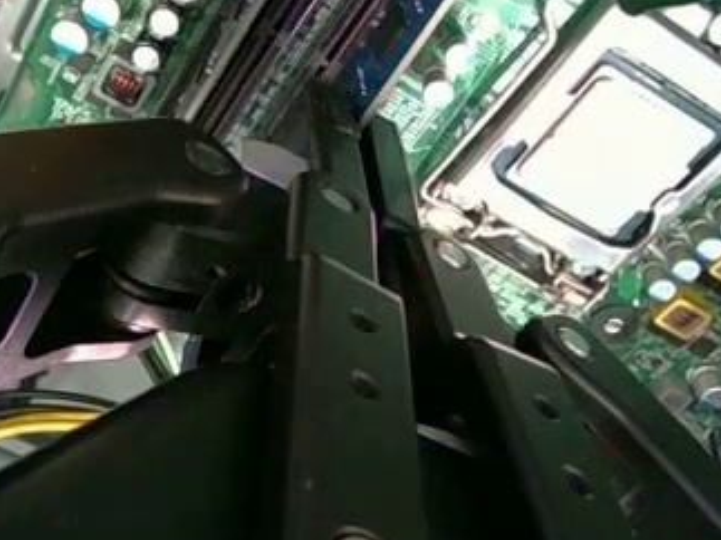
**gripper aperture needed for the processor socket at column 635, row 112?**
0.057 meters.

